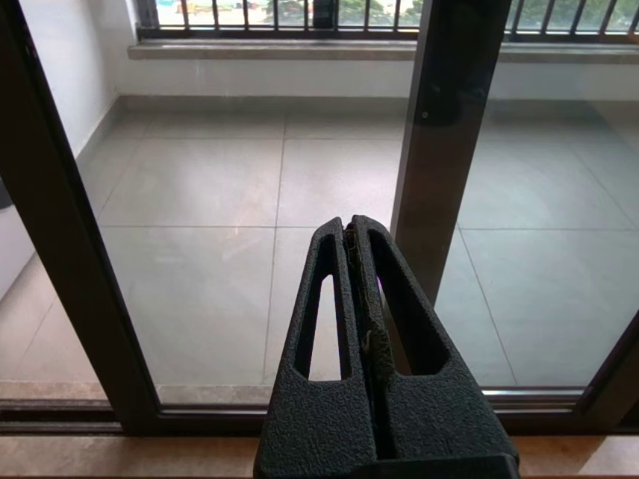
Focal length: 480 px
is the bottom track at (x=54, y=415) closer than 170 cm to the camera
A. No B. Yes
B. Yes

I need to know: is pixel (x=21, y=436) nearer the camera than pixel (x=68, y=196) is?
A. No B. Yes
A. No

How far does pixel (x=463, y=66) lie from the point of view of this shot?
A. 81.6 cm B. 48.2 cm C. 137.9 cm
B. 48.2 cm

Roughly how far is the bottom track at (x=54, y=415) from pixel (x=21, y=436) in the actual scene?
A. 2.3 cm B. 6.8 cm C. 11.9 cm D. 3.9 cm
B. 6.8 cm

